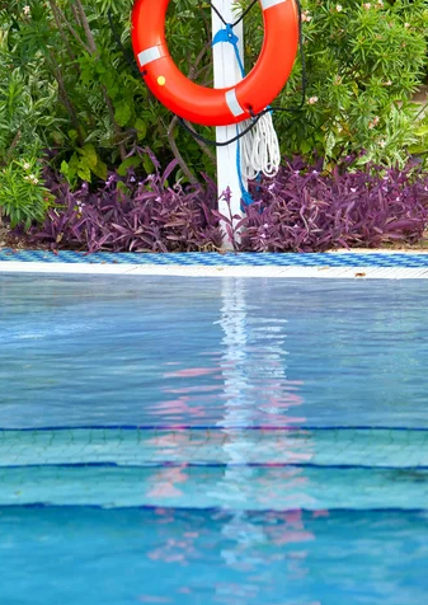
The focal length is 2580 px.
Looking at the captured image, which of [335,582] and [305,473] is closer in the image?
[335,582]

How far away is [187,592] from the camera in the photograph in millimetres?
5364

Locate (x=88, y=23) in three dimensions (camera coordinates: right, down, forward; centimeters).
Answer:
(-73, -163, 1503)

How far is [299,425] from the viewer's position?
22.9 ft

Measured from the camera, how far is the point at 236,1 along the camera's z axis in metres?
13.7

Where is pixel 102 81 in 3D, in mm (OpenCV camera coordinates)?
(-636, -1254, 14643)

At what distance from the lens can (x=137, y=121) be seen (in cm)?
1477

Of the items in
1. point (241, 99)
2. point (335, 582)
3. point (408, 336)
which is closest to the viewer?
point (335, 582)

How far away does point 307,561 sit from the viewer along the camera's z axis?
563cm

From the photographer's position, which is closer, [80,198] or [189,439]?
[189,439]

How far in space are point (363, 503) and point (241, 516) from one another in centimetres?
32

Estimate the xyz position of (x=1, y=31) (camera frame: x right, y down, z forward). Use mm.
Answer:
(-1285, -1642, 15577)

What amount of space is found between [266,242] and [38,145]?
159 cm

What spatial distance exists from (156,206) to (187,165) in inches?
45.2

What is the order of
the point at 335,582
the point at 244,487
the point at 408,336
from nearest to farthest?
the point at 335,582, the point at 244,487, the point at 408,336

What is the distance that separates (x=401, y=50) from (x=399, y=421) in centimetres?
796

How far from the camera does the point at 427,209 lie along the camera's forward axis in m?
14.6

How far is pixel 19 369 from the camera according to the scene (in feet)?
28.2

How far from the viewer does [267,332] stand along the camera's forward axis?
9.75m

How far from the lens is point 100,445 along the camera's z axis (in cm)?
685

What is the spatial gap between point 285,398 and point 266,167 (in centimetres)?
651

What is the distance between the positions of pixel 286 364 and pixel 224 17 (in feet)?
17.8

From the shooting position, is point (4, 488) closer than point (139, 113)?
Yes
